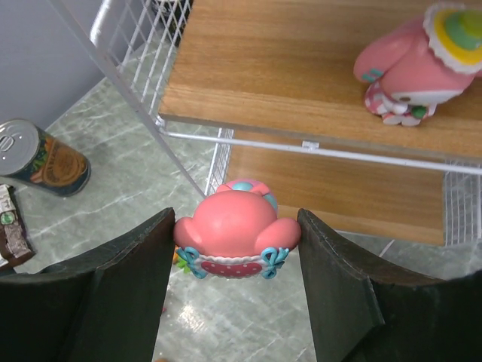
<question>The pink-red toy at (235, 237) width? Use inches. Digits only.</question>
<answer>2.0</answer>
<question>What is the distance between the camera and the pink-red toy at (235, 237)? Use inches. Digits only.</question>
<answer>4.7</answer>
